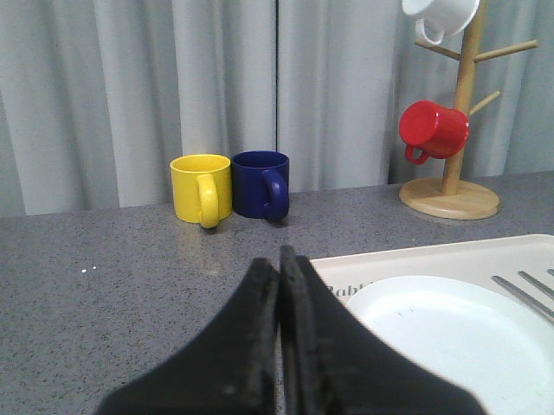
So which is further, the point at (270, 39) or the point at (9, 252)?
[A] the point at (270, 39)
[B] the point at (9, 252)
=> A
What's the distance to the point at (286, 312) from the camera position?
[A] 10.8 cm
[B] 20.0 cm
=> A
How far are the point at (409, 233) and the point at (9, 252) from each other?
[A] 52.8 cm
[B] 36.7 cm
[C] 76.0 cm
=> A
The point at (115, 311) is how far from the camera?
[A] 81.3 cm
[B] 43.4 cm
[C] 23.2 cm
=> B
I need to know: is the point at (499, 402) nearer the camera than the point at (409, 233) is?
[A] Yes
[B] No
=> A
What is the distance between the camera and the point at (248, 107)?
[A] 67.1 cm
[B] 552.7 cm
[C] 135.4 cm
[D] 273.6 cm
=> A
